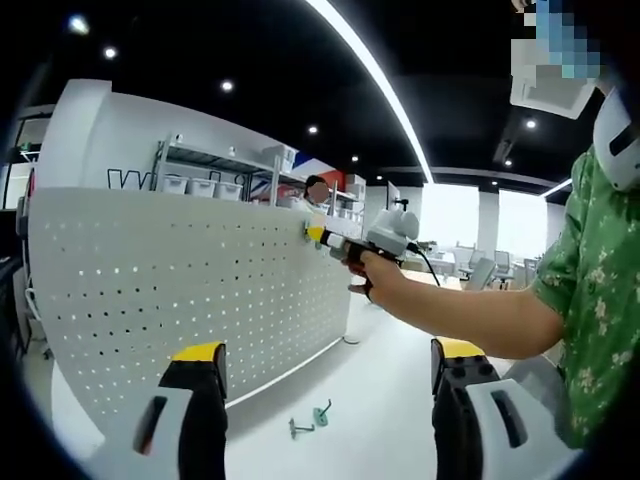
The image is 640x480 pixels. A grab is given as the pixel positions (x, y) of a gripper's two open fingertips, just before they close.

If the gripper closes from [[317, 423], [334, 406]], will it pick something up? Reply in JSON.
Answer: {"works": true}

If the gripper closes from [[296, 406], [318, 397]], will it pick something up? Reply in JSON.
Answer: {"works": false, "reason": "misses"}

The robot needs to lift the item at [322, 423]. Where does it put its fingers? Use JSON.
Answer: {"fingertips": [[312, 419], [332, 407]]}

